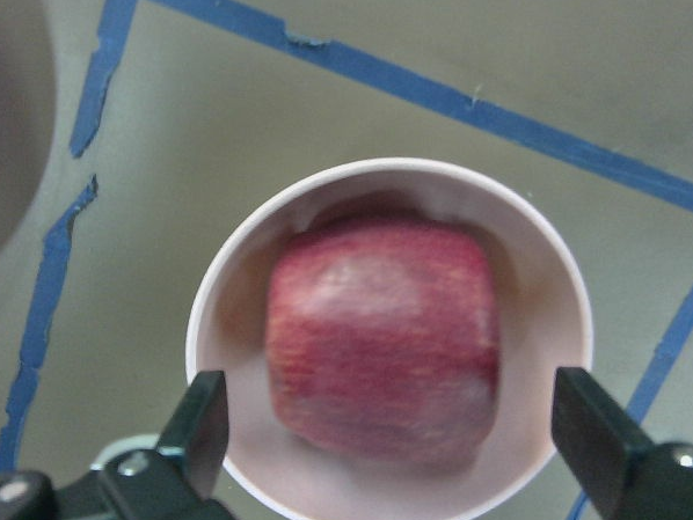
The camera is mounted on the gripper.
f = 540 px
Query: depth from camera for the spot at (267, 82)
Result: 18.9 cm
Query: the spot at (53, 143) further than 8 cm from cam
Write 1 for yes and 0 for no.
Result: 1
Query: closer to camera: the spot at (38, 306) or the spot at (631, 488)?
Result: the spot at (631, 488)
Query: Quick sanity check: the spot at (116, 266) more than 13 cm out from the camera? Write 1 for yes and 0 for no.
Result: 1
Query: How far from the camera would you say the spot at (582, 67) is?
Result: 19.2 cm
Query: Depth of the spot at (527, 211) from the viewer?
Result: 17.2 cm
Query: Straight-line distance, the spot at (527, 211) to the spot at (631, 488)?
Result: 10.4 cm
